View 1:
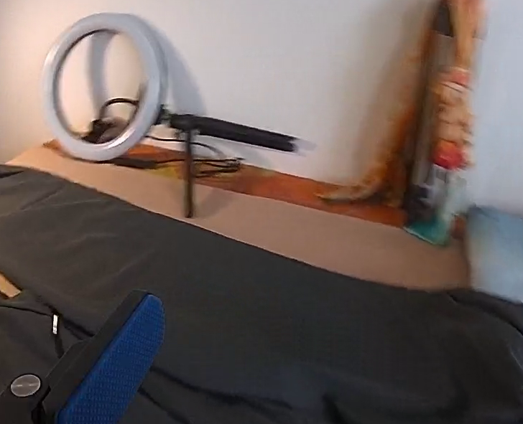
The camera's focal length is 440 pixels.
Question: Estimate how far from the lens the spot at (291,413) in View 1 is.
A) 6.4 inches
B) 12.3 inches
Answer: B) 12.3 inches

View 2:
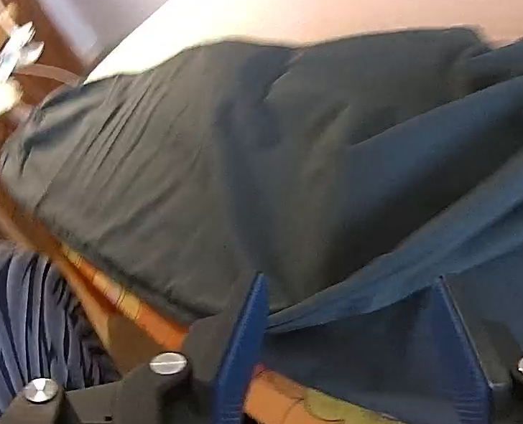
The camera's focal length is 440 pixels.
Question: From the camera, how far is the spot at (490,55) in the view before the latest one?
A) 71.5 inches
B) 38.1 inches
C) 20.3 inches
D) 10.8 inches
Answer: C) 20.3 inches

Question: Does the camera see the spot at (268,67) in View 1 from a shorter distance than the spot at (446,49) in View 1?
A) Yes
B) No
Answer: B) No

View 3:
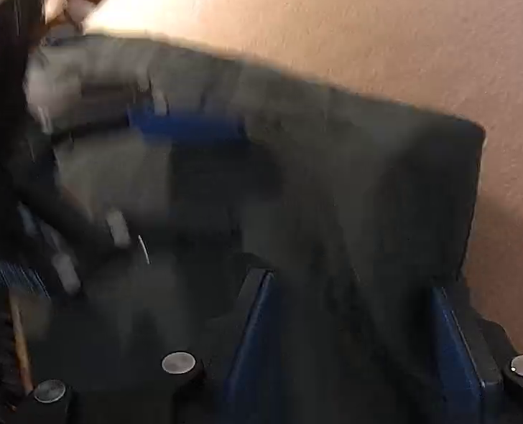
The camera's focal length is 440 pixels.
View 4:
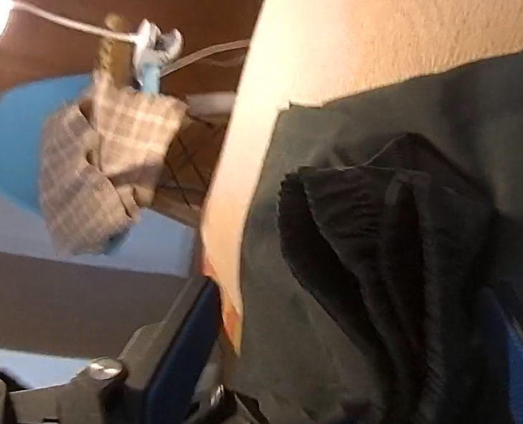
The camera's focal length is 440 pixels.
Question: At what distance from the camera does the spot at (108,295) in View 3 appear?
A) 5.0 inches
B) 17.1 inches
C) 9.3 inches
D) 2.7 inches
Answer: C) 9.3 inches

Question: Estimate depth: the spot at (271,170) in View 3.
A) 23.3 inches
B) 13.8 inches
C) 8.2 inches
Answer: C) 8.2 inches

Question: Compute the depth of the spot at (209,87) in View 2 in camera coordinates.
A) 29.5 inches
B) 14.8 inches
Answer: B) 14.8 inches

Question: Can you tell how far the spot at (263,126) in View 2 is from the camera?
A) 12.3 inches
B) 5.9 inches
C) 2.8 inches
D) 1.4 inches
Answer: A) 12.3 inches

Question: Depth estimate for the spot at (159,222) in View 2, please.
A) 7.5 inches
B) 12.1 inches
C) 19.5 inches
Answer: B) 12.1 inches

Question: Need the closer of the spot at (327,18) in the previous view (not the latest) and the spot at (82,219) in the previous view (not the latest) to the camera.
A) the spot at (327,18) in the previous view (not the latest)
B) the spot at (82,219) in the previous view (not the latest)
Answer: B) the spot at (82,219) in the previous view (not the latest)

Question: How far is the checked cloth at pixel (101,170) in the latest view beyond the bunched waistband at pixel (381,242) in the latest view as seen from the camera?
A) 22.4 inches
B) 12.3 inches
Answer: A) 22.4 inches

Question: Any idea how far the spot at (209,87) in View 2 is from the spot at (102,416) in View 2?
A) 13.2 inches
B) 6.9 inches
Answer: A) 13.2 inches

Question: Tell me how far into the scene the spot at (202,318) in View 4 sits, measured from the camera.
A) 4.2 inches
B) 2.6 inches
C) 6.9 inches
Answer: A) 4.2 inches

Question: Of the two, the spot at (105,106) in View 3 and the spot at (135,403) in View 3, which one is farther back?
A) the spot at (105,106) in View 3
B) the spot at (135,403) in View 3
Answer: A) the spot at (105,106) in View 3

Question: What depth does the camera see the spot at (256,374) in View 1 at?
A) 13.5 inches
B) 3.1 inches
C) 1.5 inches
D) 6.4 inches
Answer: A) 13.5 inches

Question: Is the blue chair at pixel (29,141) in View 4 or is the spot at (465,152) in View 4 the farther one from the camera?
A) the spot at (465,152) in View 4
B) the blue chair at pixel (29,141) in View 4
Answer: B) the blue chair at pixel (29,141) in View 4

